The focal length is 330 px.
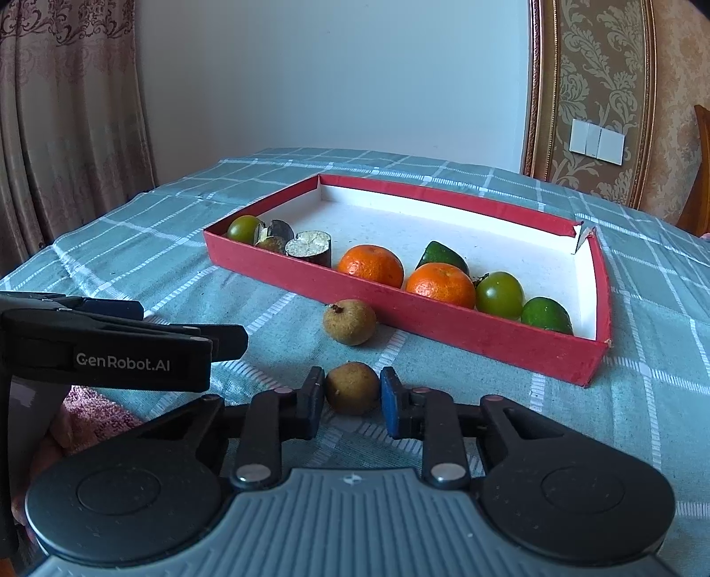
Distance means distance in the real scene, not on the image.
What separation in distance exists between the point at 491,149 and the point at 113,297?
876 mm

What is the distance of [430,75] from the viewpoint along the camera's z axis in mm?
707

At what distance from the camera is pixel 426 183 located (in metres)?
0.480

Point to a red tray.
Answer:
[400,306]

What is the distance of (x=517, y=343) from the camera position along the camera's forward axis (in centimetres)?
16.7

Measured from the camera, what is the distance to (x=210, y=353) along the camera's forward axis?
109 millimetres

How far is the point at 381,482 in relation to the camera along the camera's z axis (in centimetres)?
5.4

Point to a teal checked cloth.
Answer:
[133,249]

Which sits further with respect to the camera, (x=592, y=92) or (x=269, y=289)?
(x=592, y=92)

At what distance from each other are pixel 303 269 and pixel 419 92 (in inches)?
30.10

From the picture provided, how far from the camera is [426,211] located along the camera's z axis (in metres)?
0.349

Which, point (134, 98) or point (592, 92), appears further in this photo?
point (134, 98)

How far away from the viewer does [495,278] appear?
20.4 cm

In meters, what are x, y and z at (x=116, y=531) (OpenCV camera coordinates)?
(-0.038, 0.038, 0.033)

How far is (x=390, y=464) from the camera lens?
13.4 centimetres

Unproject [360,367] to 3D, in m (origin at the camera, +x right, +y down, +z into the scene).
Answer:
(0.004, 0.030, 0.135)

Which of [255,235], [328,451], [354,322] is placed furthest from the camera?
[255,235]

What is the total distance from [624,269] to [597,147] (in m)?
0.609

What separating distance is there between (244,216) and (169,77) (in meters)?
1.008

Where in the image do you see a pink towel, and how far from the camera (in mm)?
(89, 417), 126 mm
